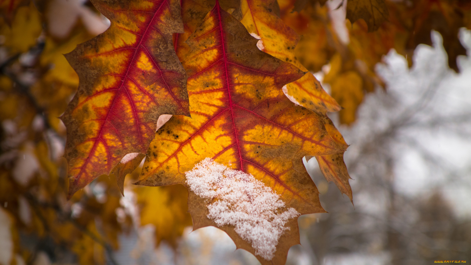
distance from camera to the orange leaf @ column 335, row 162: 168 millimeters
